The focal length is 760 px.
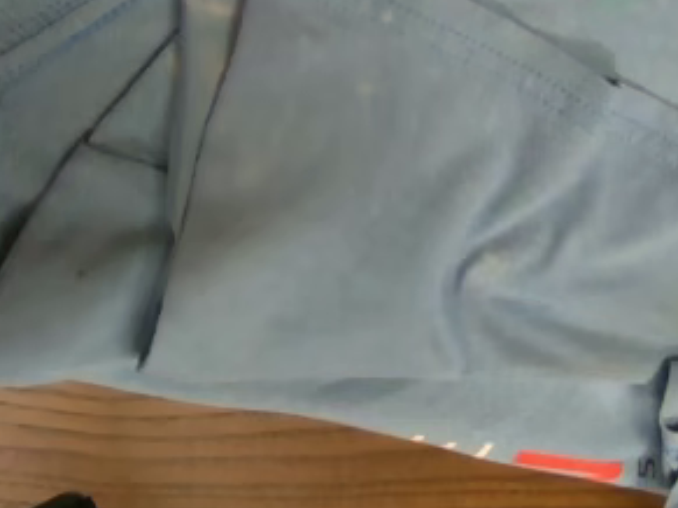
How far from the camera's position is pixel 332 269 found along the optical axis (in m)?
0.225

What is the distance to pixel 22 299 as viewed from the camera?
0.198m

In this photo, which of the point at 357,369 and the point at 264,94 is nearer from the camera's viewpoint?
the point at 264,94

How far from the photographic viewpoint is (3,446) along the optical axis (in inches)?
9.28

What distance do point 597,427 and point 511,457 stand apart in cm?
3.9

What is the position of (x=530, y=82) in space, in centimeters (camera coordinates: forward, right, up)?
(21.8, 5.6, 5.0)

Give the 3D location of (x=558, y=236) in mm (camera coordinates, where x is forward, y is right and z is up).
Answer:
(244, 73, 6)

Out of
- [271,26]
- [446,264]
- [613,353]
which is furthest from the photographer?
[613,353]

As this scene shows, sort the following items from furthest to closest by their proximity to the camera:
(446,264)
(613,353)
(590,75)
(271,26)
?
(613,353), (446,264), (590,75), (271,26)

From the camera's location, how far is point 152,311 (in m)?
0.210

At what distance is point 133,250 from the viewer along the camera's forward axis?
208mm

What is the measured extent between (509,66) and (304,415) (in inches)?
5.15

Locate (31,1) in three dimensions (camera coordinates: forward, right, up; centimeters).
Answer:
(18.3, -6.7, 5.6)

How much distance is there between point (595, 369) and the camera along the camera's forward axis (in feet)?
0.898

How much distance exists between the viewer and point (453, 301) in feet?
0.808

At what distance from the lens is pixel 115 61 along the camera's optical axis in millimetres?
193

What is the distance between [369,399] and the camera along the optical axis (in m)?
0.247

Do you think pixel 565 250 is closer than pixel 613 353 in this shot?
Yes

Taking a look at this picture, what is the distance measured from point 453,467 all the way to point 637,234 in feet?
0.370

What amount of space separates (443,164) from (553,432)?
11.9 centimetres

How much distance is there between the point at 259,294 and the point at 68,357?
0.164 feet

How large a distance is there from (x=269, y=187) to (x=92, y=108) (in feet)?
0.152

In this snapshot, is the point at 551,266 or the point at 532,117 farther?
the point at 551,266
